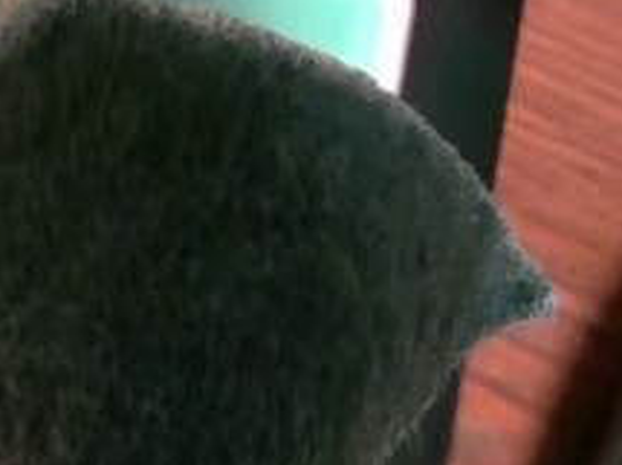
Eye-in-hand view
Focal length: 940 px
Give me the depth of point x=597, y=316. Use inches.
About 10.7 inches
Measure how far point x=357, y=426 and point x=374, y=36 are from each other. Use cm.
About 18.3 centimetres
